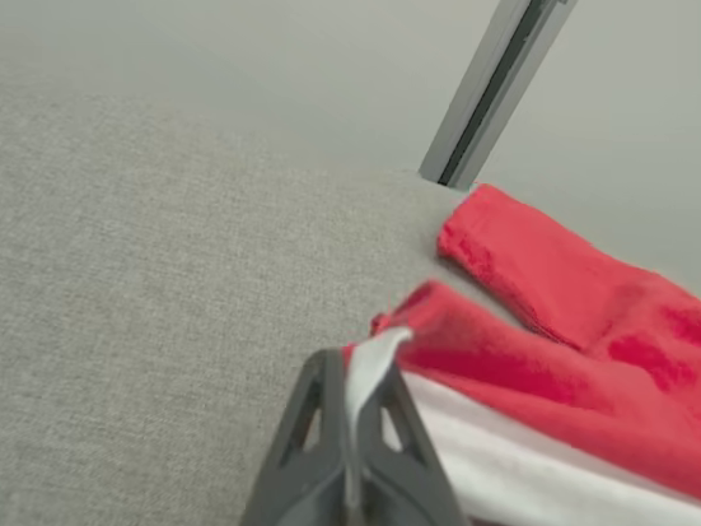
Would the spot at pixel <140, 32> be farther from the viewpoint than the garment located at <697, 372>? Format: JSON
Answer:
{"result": true}
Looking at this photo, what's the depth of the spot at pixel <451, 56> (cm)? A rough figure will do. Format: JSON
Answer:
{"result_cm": 71}
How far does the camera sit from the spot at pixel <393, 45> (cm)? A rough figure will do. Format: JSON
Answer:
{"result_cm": 70}
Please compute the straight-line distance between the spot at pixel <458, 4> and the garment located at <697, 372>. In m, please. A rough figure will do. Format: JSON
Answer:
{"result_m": 0.53}
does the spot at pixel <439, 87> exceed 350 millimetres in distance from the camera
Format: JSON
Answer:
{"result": true}
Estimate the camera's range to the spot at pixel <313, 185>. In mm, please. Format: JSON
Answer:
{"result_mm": 347}
